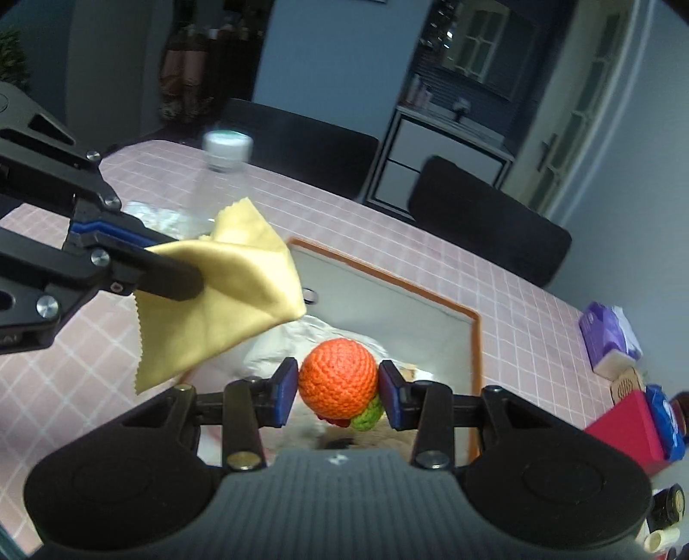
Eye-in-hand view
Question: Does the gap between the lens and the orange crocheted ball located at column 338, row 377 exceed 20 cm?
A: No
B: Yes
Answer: A

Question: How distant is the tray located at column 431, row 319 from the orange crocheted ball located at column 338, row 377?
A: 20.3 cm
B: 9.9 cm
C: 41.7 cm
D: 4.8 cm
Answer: A

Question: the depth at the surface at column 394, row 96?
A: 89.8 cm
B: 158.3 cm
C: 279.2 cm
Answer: B

